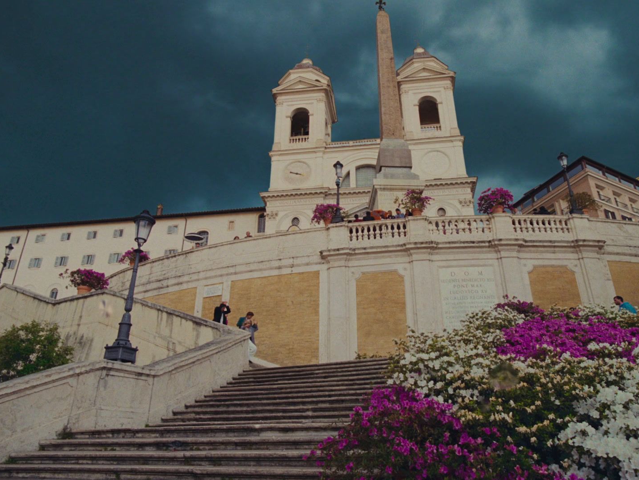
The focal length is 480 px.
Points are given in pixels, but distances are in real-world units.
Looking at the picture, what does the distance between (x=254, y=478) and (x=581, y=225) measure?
15.2 metres

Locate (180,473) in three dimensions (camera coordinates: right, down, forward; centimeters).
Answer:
(-170, 285, 586)

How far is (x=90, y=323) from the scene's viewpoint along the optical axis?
48.3 ft

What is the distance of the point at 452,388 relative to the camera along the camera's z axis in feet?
19.1

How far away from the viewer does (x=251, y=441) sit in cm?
645

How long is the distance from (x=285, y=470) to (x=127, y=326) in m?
5.55

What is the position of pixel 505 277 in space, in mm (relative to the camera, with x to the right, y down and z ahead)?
(6149, 1229, 15806)

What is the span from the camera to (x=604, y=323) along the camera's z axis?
9.05 metres

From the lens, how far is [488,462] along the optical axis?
474 cm

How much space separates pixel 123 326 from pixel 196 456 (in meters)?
4.34

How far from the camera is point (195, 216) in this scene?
51.0m

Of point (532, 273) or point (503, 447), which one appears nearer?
point (503, 447)

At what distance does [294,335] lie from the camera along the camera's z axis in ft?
52.8

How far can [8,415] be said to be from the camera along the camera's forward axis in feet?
23.3

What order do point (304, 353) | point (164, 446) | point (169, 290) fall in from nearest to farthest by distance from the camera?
point (164, 446) → point (304, 353) → point (169, 290)

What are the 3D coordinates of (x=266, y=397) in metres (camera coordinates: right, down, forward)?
(-1.01, 2.98, 9.10)

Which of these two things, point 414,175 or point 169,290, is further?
point 414,175

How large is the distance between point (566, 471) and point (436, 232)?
12519 millimetres

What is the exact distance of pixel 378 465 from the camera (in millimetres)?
4847

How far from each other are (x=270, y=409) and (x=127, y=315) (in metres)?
3.78

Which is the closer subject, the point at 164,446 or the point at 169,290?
the point at 164,446

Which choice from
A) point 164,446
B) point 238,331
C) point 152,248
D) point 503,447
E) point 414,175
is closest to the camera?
point 503,447

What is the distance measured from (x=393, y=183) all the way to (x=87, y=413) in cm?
1758
